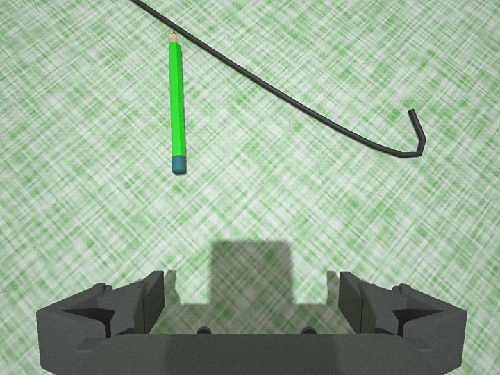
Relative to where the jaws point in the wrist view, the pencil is 10.2 centimeters up.
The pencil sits 16.8 centimeters from the camera.
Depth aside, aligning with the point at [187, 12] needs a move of 4.8 centimeters to the left and 18.1 centimeters up.
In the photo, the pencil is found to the left of the gripper.
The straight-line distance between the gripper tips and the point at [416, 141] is 15.4 centimeters.
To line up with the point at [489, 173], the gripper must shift right.
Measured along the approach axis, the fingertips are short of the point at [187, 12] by 8.7 centimeters.
